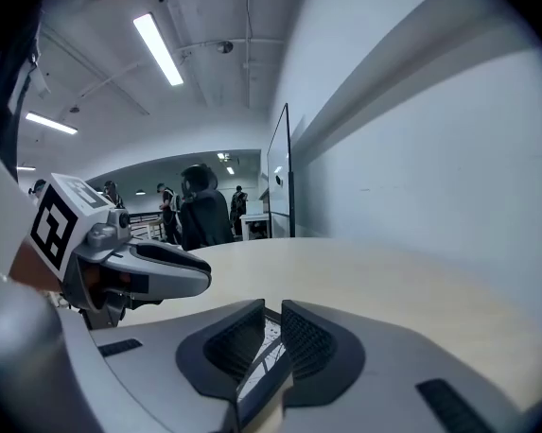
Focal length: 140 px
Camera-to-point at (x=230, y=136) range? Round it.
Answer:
The camera is 2.7 m from the point at (x=230, y=136).
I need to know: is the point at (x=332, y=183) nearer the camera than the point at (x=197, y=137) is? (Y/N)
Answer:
Y.
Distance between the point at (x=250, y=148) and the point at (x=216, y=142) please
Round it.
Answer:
It comes to 0.7 m.
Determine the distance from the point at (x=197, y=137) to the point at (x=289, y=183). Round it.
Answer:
The distance is about 2.7 m.
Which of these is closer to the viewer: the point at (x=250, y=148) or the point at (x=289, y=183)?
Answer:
The point at (x=289, y=183) is in front.
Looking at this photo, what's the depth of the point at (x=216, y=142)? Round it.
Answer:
It's about 2.7 m away.
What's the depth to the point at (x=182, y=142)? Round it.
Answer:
Somewhere near 2.6 m.
